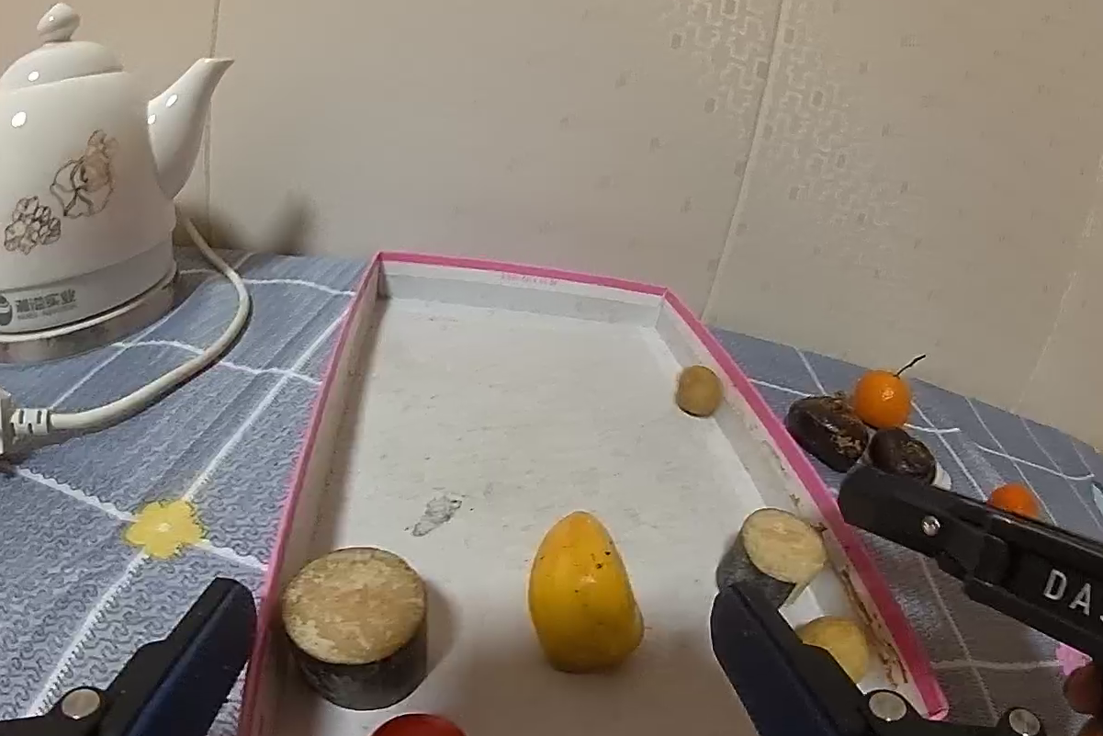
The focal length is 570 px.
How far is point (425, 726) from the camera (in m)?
0.105
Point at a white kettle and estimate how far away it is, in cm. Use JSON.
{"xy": [71, 166], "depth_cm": 20.0}
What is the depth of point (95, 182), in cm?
21.3
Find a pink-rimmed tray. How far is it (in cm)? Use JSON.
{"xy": [504, 398], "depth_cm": 26.1}
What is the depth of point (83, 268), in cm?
22.7
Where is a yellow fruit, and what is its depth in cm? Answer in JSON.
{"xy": [580, 597], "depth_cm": 14.0}
